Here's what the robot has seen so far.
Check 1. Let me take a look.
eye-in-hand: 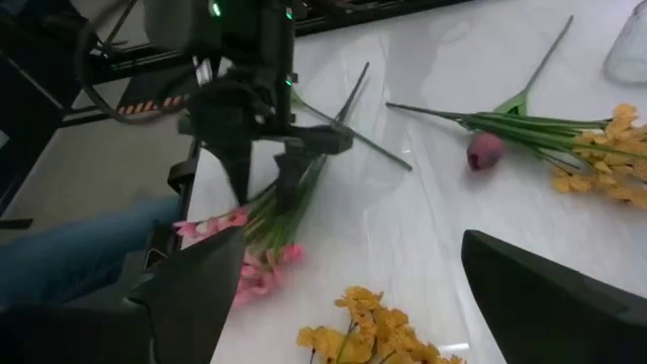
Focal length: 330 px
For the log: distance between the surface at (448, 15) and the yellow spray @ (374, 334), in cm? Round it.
About 50 cm.

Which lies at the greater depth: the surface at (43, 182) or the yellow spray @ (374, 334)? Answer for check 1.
The surface at (43, 182).

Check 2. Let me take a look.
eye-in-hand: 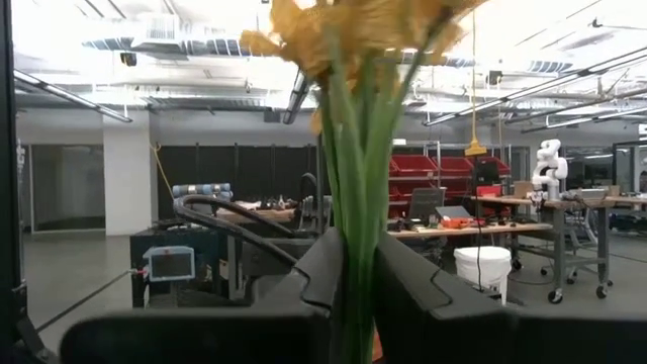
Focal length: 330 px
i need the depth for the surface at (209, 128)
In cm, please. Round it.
About 489 cm.

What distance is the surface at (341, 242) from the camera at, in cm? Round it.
About 9 cm.

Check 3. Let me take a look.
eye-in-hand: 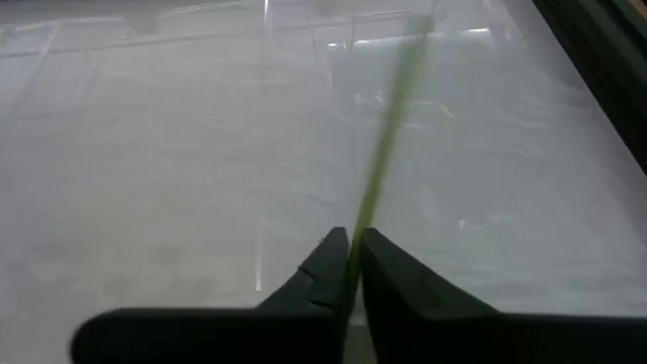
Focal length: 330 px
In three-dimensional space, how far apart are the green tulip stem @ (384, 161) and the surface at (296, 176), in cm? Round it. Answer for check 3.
About 4 cm.

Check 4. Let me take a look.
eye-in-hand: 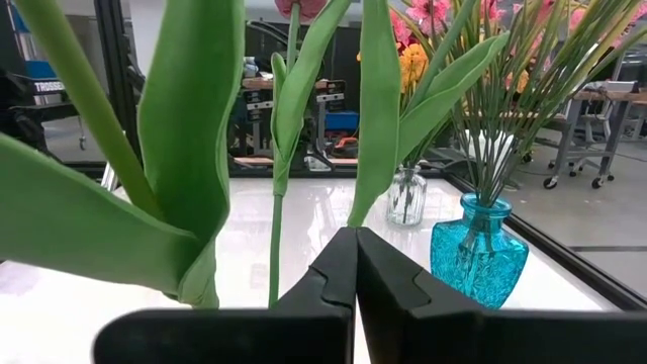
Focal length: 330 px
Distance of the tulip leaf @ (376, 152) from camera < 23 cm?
Yes.

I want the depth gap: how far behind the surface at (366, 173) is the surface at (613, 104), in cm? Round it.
About 314 cm.

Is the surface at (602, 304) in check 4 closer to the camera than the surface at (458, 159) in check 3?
No.

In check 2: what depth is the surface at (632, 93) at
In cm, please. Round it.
About 479 cm.

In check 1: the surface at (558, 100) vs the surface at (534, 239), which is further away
The surface at (558, 100).

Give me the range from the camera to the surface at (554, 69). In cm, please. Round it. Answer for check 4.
About 23 cm.

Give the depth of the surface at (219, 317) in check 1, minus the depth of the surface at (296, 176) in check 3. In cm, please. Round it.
-4 cm.

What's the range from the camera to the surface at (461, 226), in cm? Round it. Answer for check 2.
About 309 cm.

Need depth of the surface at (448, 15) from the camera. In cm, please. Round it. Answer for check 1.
About 53 cm.

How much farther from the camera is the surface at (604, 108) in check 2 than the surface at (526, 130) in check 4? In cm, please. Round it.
469 cm.

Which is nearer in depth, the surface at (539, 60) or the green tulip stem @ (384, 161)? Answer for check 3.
The green tulip stem @ (384, 161).

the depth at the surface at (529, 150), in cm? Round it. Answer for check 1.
About 35 cm.

